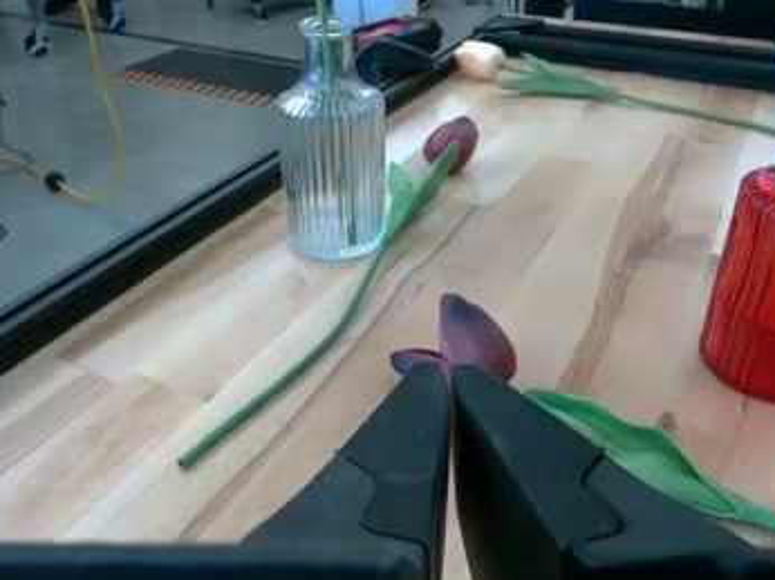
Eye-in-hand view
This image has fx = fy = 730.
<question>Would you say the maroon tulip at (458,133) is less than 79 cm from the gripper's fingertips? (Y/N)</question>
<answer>Y</answer>
